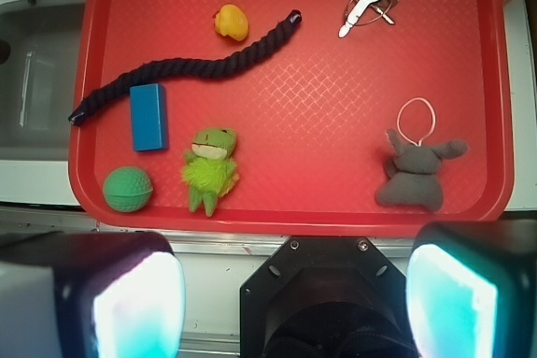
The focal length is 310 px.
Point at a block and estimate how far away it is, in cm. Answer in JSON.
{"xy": [150, 118], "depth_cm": 28.4}
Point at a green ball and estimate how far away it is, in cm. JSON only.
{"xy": [127, 188], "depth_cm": 26.4}
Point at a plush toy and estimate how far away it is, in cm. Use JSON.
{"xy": [212, 168], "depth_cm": 26.6}
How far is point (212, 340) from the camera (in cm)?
27.8
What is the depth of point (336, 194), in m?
0.286
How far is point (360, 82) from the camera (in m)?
0.295
